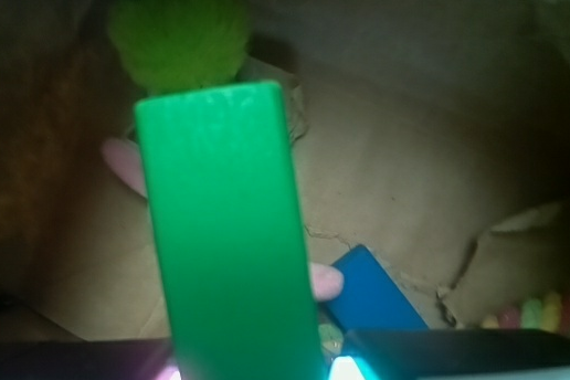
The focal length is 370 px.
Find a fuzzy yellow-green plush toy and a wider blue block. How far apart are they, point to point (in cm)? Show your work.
Fuzzy yellow-green plush toy: pixel (180, 27), depth ≈ 12.1 cm
Wider blue block: pixel (372, 292), depth ≈ 16.5 cm
Difference in the image plane ≈ 12.5 cm
Depth difference = 16.5 − 12.1 = 4.4 cm
Straight-line distance = √(difference in the image plane² + depth difference²) = √(12.5² + 4.4²) = 13.3 cm
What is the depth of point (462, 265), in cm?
17.4
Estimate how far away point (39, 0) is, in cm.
12.8
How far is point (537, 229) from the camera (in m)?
0.162
